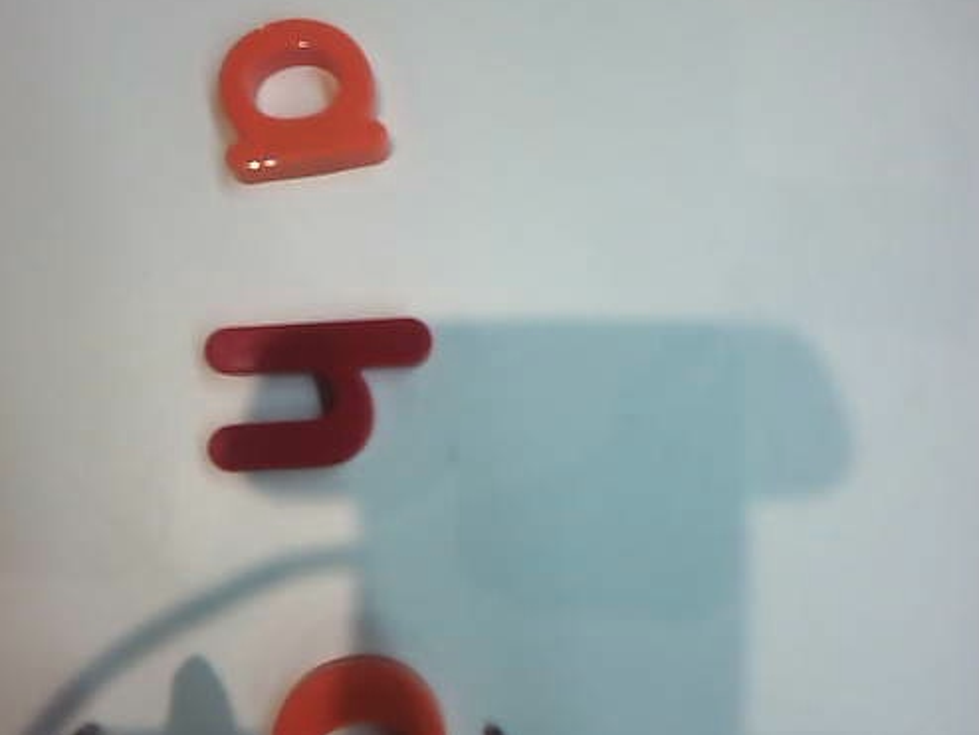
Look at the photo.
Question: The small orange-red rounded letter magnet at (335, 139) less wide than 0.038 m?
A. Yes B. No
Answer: A.

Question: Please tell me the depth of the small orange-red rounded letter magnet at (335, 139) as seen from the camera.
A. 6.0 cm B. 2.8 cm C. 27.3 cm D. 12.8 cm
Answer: D.

